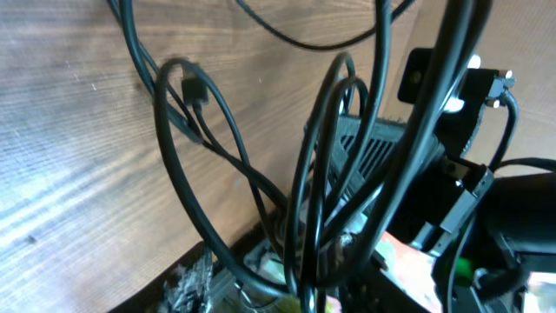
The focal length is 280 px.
Which is at a greater distance from the camera, the spot at (518, 126) or the spot at (128, 66)? -> The spot at (518, 126).
How far off is the spot at (131, 119) from whoever took this picture? [inches] -> 7.4 inches.
For the spot at (501, 232) and the spot at (102, 94), whose distance to the camera is larger? -> The spot at (501, 232).
Quick one: depth of the spot at (508, 241)? [inches] -> 8.2 inches.
Is the camera more than 5.1 inches away from the spot at (143, 213)? Answer yes or no. -> Yes.
distance from the spot at (508, 241) to the spot at (102, 94)? [inches] -> 11.6 inches.
